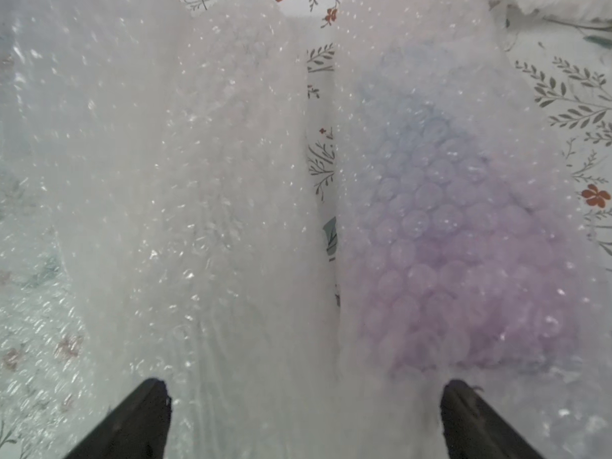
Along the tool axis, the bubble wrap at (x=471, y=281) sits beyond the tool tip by 20 millimetres.
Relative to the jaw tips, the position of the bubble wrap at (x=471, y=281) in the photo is higher.
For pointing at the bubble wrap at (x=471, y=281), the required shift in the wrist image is up.
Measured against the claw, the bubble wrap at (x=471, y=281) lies right.
